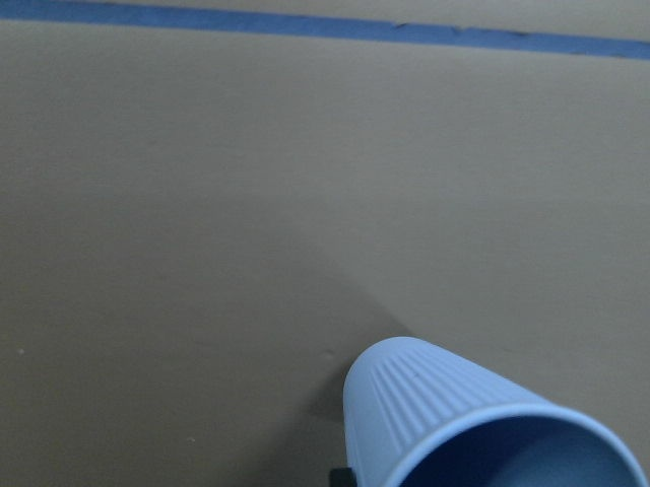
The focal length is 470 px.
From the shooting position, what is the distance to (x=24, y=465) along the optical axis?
22.2 cm

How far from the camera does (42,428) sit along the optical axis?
0.22 meters

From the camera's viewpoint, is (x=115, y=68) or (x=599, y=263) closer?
(x=115, y=68)

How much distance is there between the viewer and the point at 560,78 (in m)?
0.24

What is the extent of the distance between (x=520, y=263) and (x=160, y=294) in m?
0.18

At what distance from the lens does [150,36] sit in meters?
0.22

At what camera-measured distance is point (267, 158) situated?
22.8 centimetres

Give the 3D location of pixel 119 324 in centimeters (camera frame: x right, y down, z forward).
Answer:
(-9.8, 3.7, 22.4)

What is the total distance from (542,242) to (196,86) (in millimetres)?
191

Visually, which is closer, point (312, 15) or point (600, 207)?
point (312, 15)

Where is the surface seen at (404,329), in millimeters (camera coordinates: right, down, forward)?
(40, 42, 241)

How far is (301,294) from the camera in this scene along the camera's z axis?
0.767 feet

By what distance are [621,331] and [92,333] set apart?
272 mm

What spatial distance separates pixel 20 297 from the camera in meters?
0.22

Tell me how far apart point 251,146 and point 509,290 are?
15.1 cm

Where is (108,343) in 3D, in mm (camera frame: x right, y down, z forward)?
(-103, 46, 224)

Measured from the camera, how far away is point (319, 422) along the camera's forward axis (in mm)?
238

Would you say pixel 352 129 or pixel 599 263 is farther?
pixel 599 263

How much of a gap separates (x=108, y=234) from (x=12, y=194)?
0.04m

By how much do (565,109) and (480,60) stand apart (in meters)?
0.05

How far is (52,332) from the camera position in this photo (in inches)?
8.67
